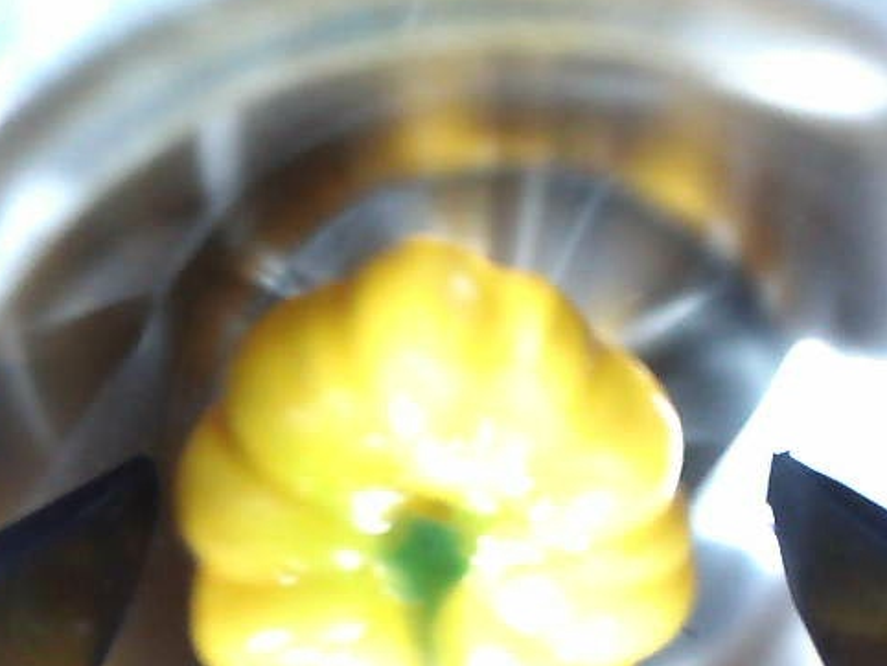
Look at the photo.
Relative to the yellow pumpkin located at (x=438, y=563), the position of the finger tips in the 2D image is higher.
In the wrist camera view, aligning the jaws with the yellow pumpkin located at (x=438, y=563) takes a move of 4 millimetres left and 4 millimetres down.
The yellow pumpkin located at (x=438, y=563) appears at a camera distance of 113 millimetres.
